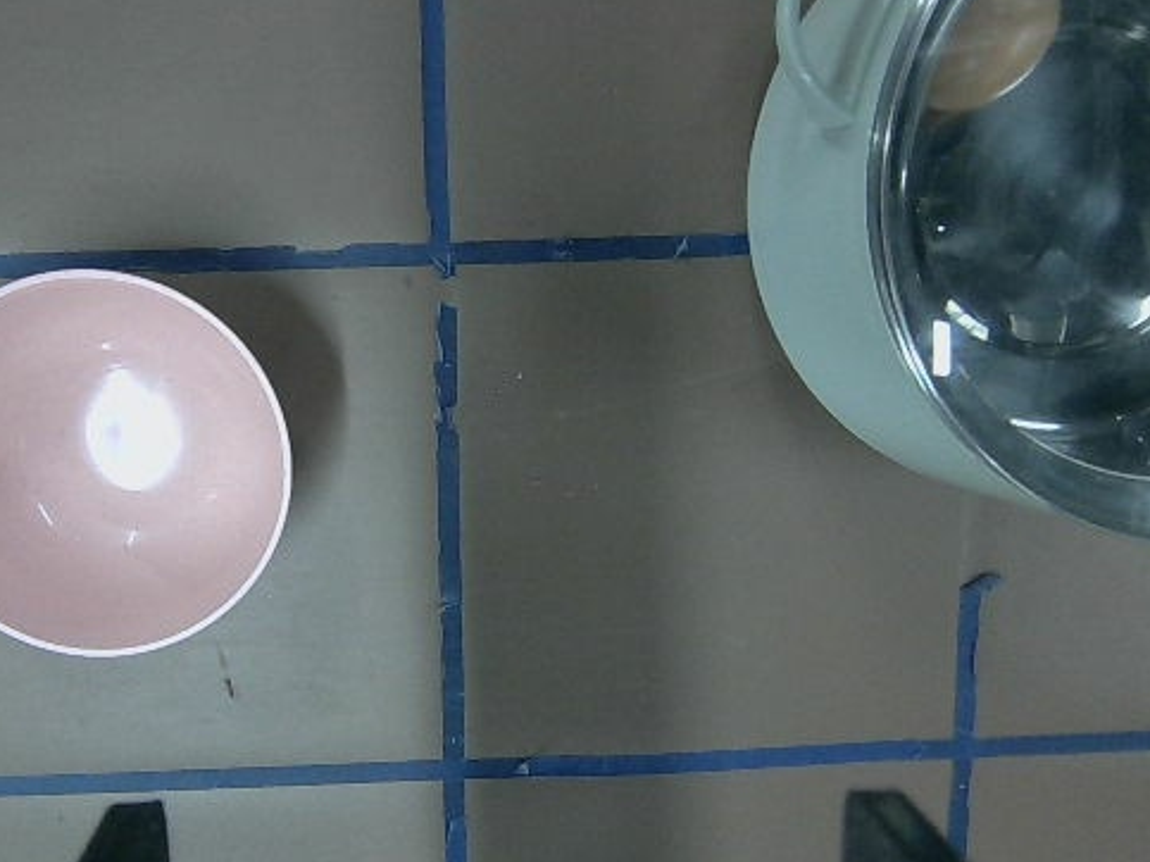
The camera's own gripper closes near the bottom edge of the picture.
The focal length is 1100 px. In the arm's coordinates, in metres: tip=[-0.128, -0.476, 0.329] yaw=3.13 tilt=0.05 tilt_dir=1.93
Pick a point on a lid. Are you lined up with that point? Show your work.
Lid: pixel (1017, 170)
Going straight down, the gripper lands at: (428, 445)
Gap right in the picture ≈ 0.229 m
Gap up in the picture ≈ 0.115 m
Picture right, in the arm's axes = (cos(yaw), sin(yaw)) = (cos(3.13), sin(3.13)) = (-1.000, 0.012)
Picture up, in the arm's axes = (-sin(yaw), cos(yaw)) = (-0.012, -1.000)
Move = gap right × picture right + gap up × picture up = 0.229 × (-1.000, 0.012) + 0.115 × (-0.012, -1.000) = (-0.230, -0.112) m
Goal = tip + move = (-0.128, -0.476) + (-0.230, -0.112) = (-0.358, -0.588) m
Distance to move = √((-0.230)² + (-0.112)²) = 0.256 m
Lined up (within 0.02 m)? 0.256 ≥ 0.02, so no
